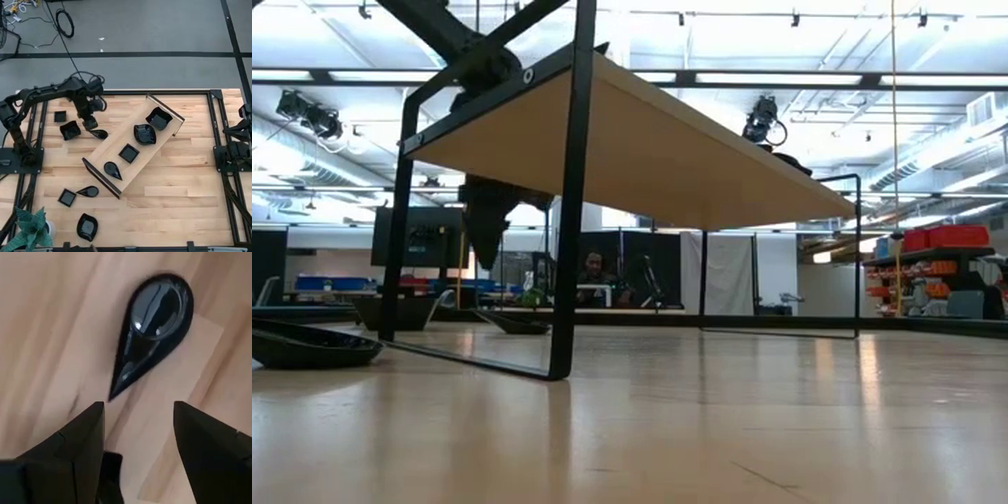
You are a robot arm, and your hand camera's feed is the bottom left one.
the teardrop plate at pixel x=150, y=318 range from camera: 0.162 metres
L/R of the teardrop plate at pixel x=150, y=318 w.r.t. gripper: right
